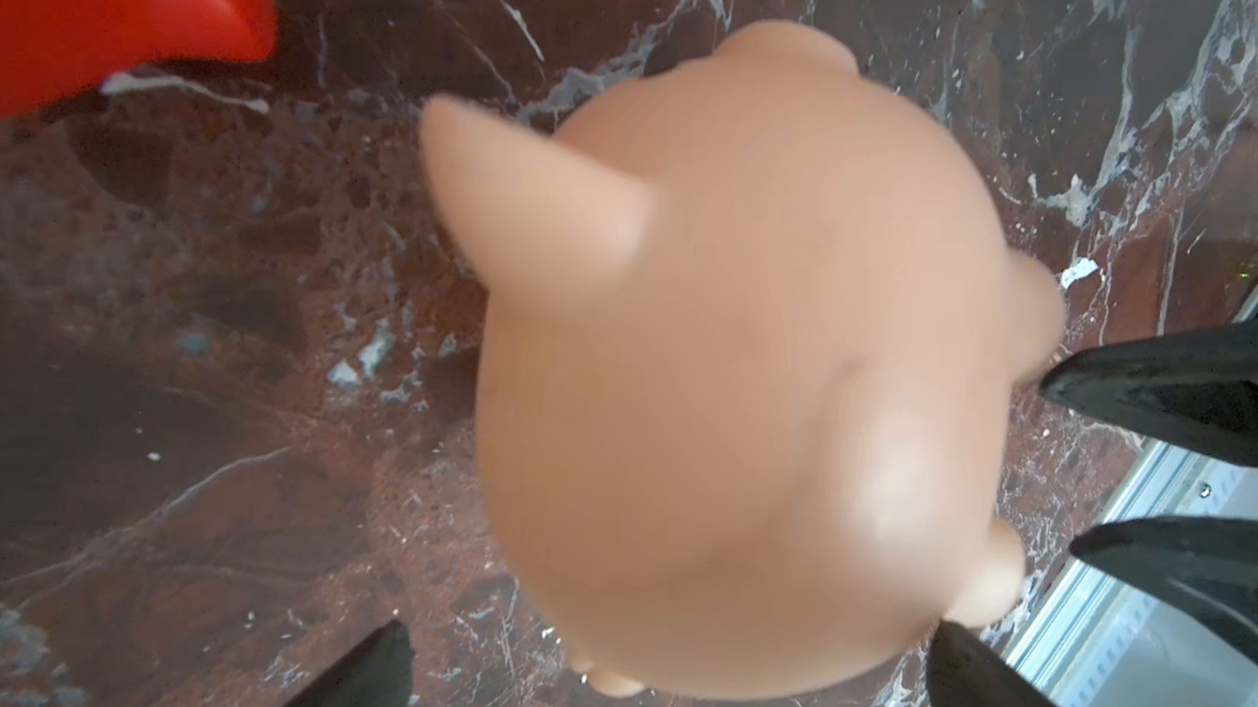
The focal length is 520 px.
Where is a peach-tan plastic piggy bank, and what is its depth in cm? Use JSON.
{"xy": [769, 324], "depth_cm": 6.6}
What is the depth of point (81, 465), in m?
0.115
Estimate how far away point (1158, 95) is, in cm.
24.5
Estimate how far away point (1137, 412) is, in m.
0.118
